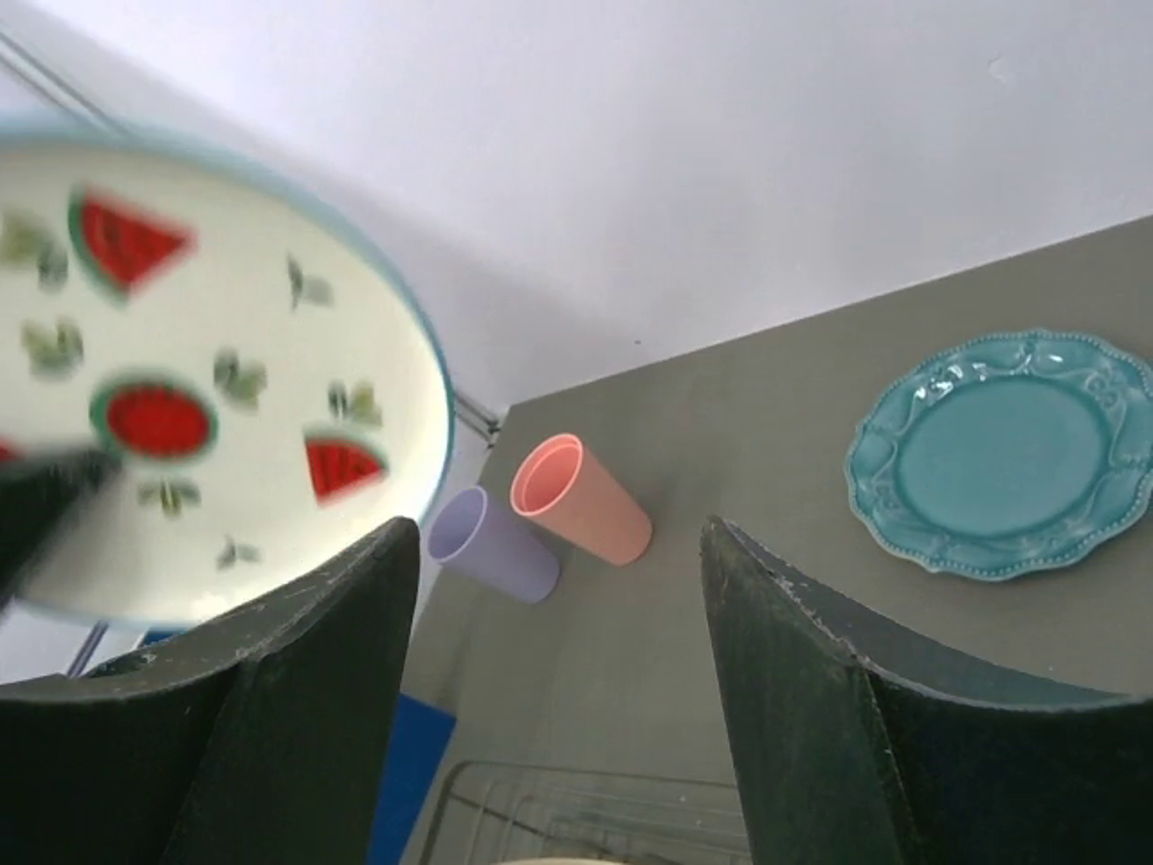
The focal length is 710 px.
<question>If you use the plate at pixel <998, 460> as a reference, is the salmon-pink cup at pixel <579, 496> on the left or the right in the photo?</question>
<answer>left</answer>
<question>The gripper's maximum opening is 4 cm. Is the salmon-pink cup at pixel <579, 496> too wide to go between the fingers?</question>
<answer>yes</answer>
